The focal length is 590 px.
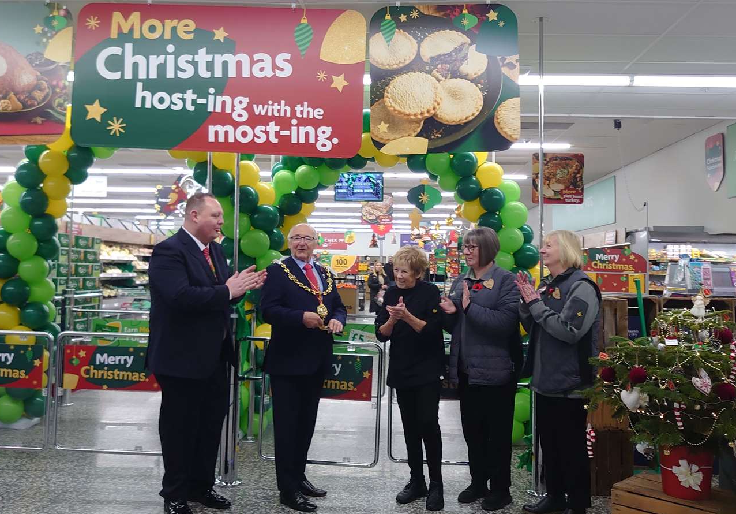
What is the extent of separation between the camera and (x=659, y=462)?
300 centimetres

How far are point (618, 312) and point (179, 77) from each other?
3.14m

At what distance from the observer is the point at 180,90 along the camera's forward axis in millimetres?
3335

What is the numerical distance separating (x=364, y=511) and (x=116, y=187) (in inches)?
552

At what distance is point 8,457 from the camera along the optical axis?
4363 mm

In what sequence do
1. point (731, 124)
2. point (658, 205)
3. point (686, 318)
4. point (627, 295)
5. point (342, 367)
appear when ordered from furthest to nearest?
point (658, 205)
point (731, 124)
point (627, 295)
point (342, 367)
point (686, 318)

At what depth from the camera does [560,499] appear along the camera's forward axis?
3357mm

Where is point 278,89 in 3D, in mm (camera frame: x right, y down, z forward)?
(-501, -941, 3325)

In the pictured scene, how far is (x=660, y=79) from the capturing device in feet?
20.9

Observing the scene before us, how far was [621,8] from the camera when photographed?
4.59m

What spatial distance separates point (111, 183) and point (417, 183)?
7.67m

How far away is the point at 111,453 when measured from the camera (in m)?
4.40

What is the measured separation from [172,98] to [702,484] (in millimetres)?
3390

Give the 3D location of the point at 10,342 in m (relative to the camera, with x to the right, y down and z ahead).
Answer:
(-2.86, 0.68, 4.79)

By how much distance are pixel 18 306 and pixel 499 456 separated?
14.1 feet

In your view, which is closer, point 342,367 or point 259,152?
point 259,152

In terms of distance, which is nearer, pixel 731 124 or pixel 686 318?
pixel 686 318

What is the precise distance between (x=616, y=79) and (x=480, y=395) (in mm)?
4575

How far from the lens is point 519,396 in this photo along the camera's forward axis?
190 inches

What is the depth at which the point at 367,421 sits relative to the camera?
5.70 meters

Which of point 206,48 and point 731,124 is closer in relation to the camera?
point 206,48

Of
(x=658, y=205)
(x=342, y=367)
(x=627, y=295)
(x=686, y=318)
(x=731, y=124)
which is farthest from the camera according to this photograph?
(x=658, y=205)

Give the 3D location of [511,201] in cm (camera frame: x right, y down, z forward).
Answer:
(127, -49, 514)
